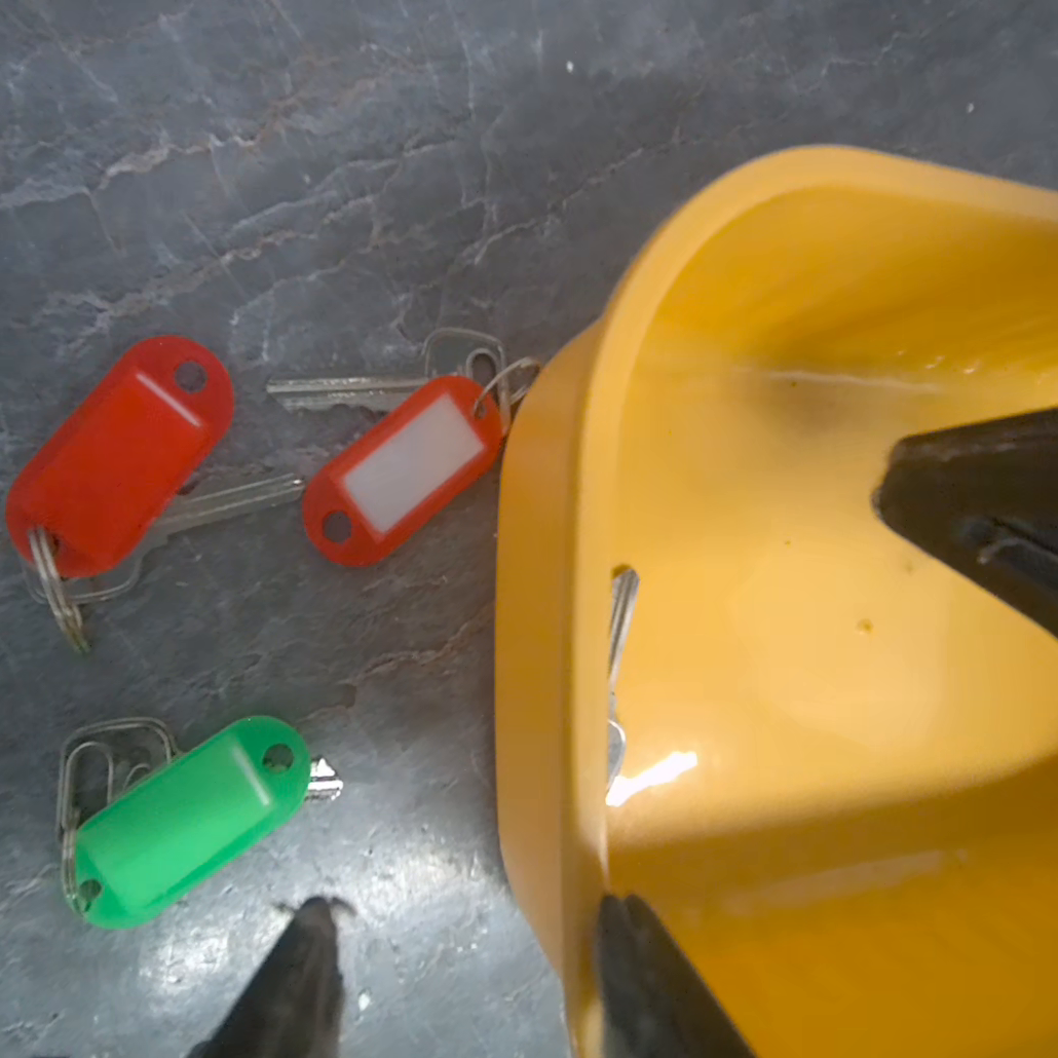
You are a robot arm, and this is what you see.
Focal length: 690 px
**Question:** Suppose the picture is rotated 270 degrees counterclockwise. Is the red tag at <142, 431> then in the top or bottom half?
**Answer:** top

**Question:** If you index the photo as a matrix with rows counted from the top, does the red-tagged key at <388, 483> sit in an earlier row than the green tag at <224, 795>?
**Answer:** yes

**Question:** Split the photo with one vertical cut so the red-tagged key at <388, 483> and the green tag at <224, 795> land in different parts: is the green tag at <224, 795> in the right or left part?
**Answer:** left

**Question:** Which side of the red-tagged key at <388, 483>, right or left from the camera's view, is farther from the green tag at <224, 795> for a hand to reach in?
**Answer:** right

